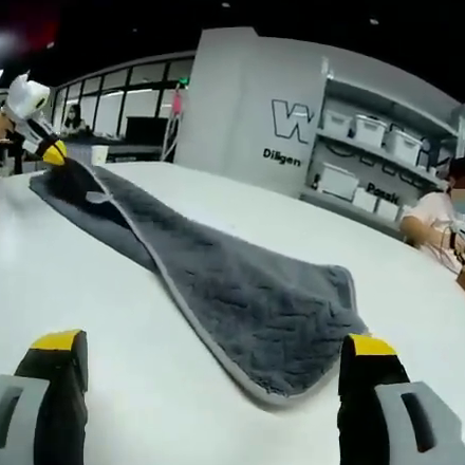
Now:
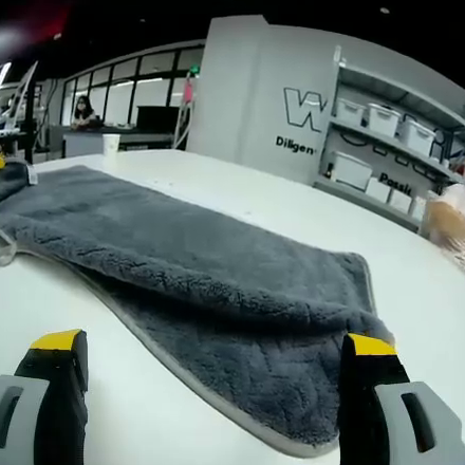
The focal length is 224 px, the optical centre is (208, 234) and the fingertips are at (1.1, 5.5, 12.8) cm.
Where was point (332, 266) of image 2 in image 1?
[315, 278]
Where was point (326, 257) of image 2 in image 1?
[309, 269]
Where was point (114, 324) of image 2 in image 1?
[111, 324]
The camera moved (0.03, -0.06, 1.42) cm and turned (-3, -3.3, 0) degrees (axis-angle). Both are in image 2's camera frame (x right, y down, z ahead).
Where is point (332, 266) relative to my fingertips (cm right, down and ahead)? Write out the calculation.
In image 1: (315, 278)
Lens distortion: too large to triangulate
Depth by eye: about 28.3 cm
Right of the camera: about 17.7 cm
Down from the camera: about 4.6 cm
From the fingertips = (right, down, depth) - fingertips = (17.7, 4.6, 28.3) - (1.1, 5.5, 12.8) = (16.6, -0.9, 15.5) cm
Between the fingers? no
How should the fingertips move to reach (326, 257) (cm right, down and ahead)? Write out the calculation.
In image 1: (309, 269)
Lens distortion: too large to triangulate
Depth by eye: about 30.4 cm
Right of the camera: about 17.8 cm
Down from the camera: about 3.4 cm
From the fingertips = (right, down, depth) - fingertips = (17.8, 3.4, 30.4) - (1.1, 5.5, 12.8) = (16.7, -2.1, 17.6) cm
Between the fingers? no
